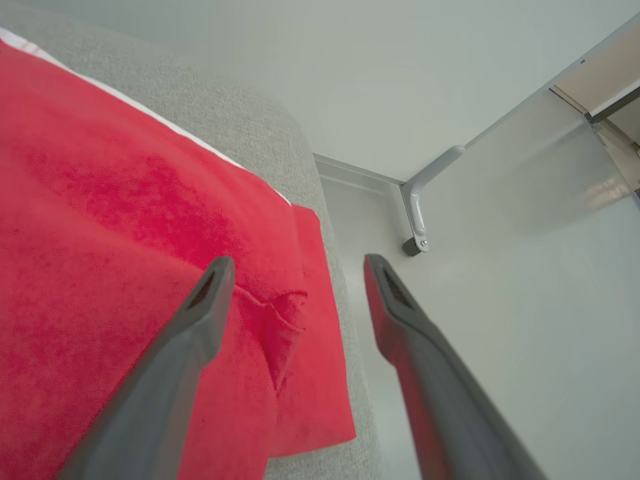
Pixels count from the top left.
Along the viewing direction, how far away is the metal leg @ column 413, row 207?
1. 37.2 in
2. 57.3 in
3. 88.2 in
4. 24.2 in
1.
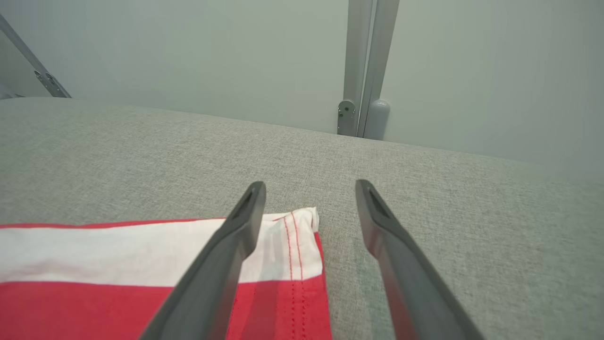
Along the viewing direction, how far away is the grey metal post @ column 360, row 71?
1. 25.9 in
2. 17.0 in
2.
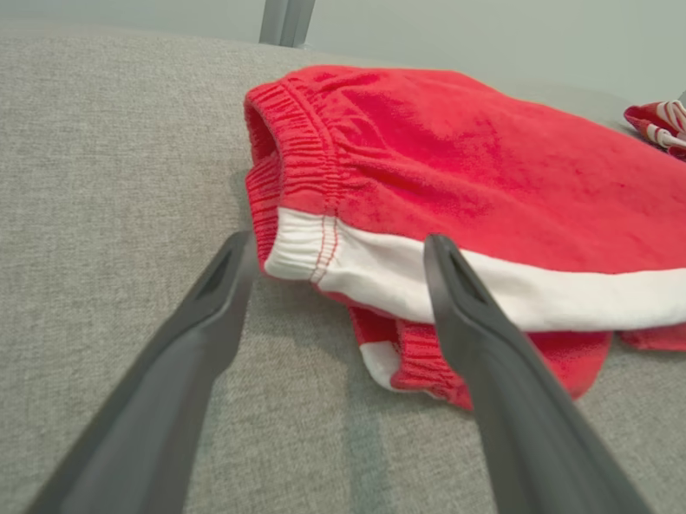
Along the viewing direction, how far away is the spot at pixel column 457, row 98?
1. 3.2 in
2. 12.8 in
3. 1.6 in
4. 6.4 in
4.
